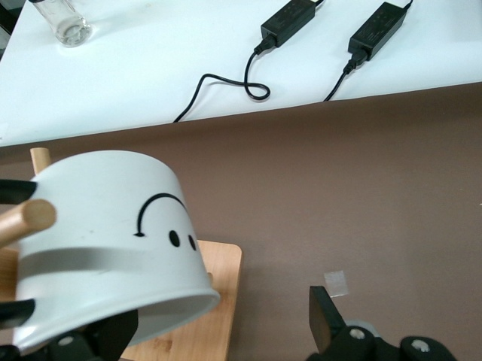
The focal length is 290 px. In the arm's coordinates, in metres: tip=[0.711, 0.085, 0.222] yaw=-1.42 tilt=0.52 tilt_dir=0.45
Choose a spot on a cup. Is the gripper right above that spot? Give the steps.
Cup: at (105, 226)
Spot straight below the gripper: (225, 293)
Offset right in the image ≈ -0.039 m
Offset up in the image ≈ 0.026 m
Image right, in the arm's axes = (cos(yaw), sin(yaw)) = (cos(-1.42), sin(-1.42)) = (0.150, -0.989)
Image up, in the arm's axes = (-sin(yaw), cos(yaw)) = (0.989, 0.150)
Move = offset right · image right + offset up · image up = -0.039 · (0.150, -0.989) + 0.026 · (0.989, 0.150) = (0.020, 0.042) m
Target = tip + move = (0.711, 0.085) + (0.020, 0.042) = (0.731, 0.127) m
Distance to move = √(0.020² + 0.042²) = 0.047 m
Lined up (within 0.02 m)? 0.047 ≥ 0.02, so no
